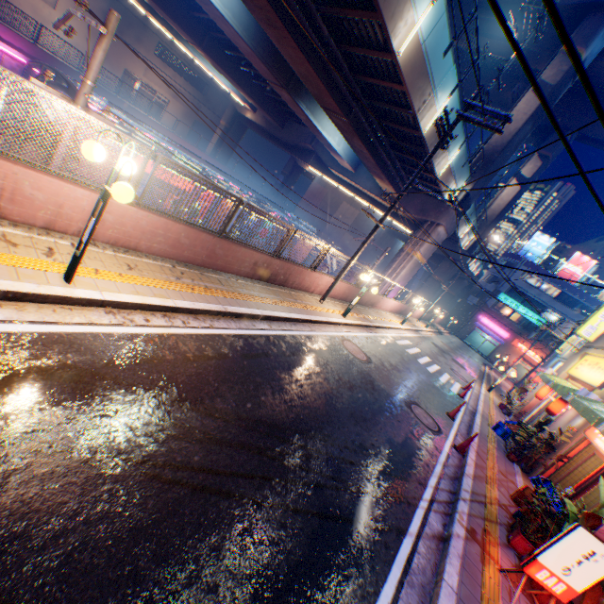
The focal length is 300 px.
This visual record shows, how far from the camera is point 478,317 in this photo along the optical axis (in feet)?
165

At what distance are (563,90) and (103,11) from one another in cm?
4670

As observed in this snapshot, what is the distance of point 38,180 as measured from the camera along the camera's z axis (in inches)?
199

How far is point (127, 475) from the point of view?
128 inches

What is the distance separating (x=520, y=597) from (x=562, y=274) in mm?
55749

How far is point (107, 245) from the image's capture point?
6.43 metres

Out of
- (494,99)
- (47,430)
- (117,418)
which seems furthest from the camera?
(494,99)

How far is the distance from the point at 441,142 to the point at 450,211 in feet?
45.7

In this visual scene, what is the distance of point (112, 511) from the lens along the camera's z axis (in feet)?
9.57

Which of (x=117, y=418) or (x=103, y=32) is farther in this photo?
(x=103, y=32)

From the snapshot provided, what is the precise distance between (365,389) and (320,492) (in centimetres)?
472

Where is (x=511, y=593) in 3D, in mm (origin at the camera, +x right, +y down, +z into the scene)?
(3529, 4914, 5098)

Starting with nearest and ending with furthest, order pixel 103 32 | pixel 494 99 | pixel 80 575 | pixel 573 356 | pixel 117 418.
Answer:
1. pixel 80 575
2. pixel 117 418
3. pixel 103 32
4. pixel 573 356
5. pixel 494 99

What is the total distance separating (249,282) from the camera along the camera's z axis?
1007 cm

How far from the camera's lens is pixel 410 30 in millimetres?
10984

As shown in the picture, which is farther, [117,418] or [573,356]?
[573,356]

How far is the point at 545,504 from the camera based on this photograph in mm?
6699

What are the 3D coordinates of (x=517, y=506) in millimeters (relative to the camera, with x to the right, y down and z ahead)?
(5841, 5534, 8180)

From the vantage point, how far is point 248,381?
233 inches

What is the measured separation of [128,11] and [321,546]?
52.8 m

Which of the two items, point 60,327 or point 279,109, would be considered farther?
point 279,109

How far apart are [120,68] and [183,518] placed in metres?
51.7

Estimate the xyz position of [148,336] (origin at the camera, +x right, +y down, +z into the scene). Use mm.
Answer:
(-2674, 601, 5266)
